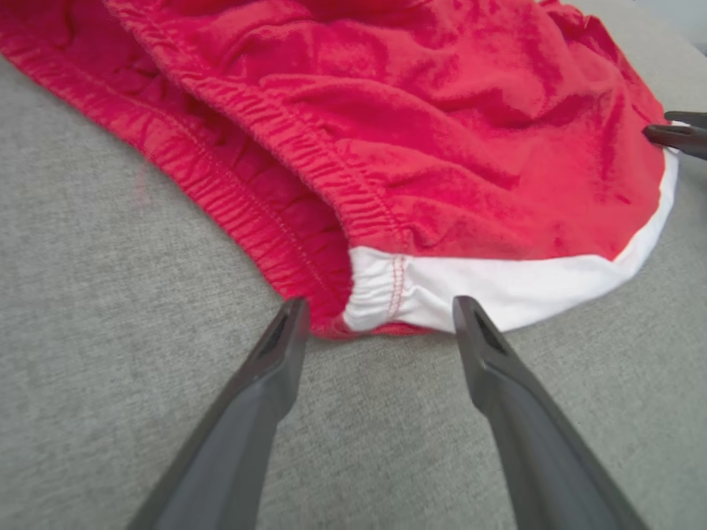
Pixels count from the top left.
| estimated 3D distance, the shorts at pixel (434, 147) to the spot at pixel (241, 332) | 9.6 centimeters |
| the spot at pixel (314, 425) distance from the spot at pixel (599, 29) | 28.9 centimeters |
| range to the shorts at pixel (434, 147) | 13.8 centimeters |
| nearer the camera, the spot at pixel (599, 29) or the spot at pixel (241, 332) | The spot at pixel (241, 332) |
